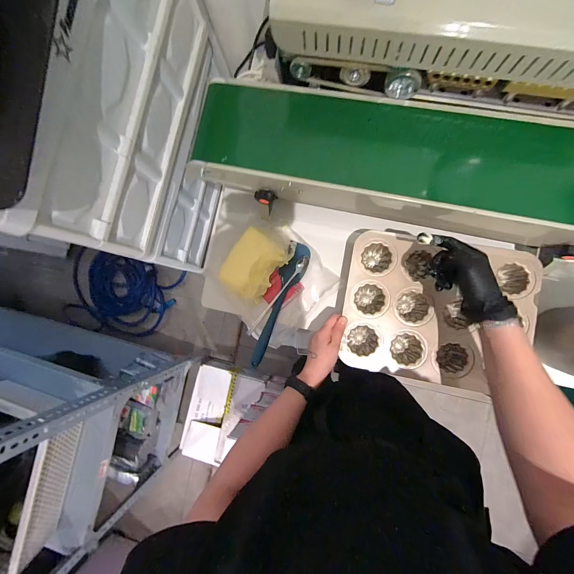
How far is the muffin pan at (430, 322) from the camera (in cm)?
49.9
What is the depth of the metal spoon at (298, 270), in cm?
55.4
